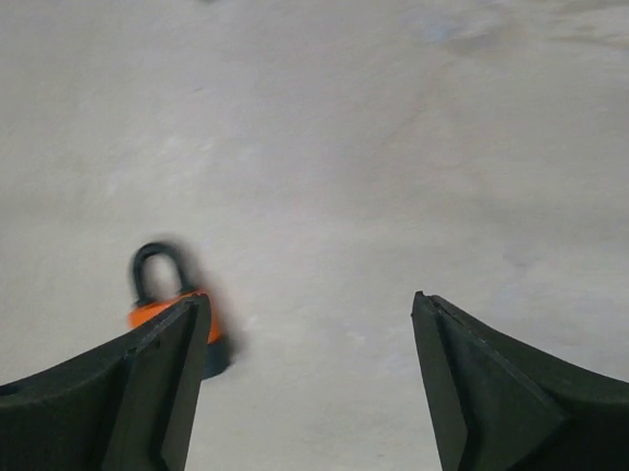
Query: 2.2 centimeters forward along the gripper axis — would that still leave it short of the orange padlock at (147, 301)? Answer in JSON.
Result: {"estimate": true}
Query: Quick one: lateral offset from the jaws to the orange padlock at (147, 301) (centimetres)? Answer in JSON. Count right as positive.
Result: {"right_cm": -8.6}
